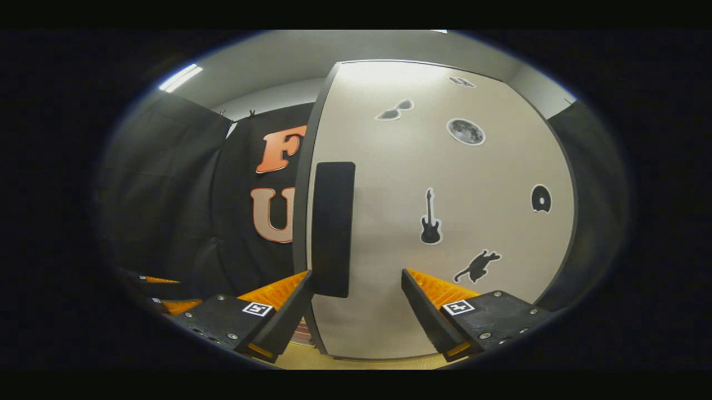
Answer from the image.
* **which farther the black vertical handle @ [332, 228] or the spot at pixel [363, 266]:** the spot at pixel [363, 266]
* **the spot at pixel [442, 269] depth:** 16.6 cm
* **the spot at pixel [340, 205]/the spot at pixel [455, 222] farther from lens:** the spot at pixel [455, 222]
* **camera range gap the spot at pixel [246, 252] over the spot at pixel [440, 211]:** 54.7 cm
